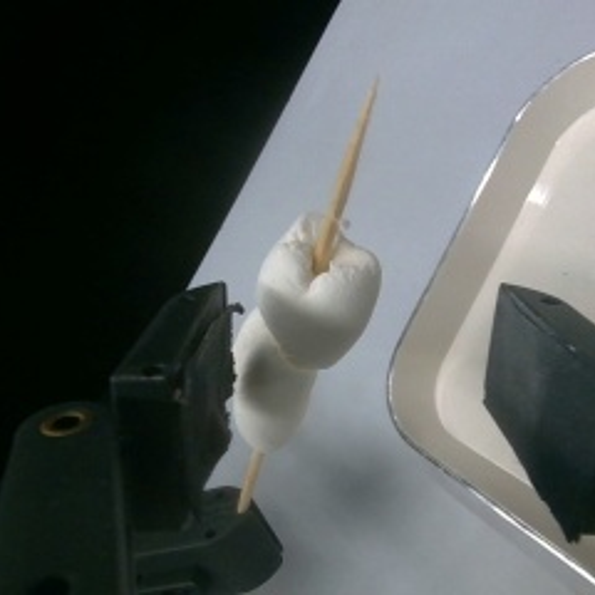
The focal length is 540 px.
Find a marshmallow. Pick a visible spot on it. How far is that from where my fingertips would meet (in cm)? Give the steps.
Where the fingertips would meet: at (349, 328), depth: about 11.2 cm
Marshmallow: at (316, 308), depth: about 10.4 cm
Forward = object depth - fingertip depth = 10.4 - 11.2 = -0.8 cm
Right of the fingertips: about -0.7 cm
Down from the fingertips: about -0.4 cm
Total distance = sqrt(forward^2 + right^2 + down^2) = sqrt((-0.8)^2 + (-0.7)^2 + (-0.4)^2) = 1.1 cm
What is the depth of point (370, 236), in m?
0.280
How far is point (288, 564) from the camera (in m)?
0.225
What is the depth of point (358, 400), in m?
0.233
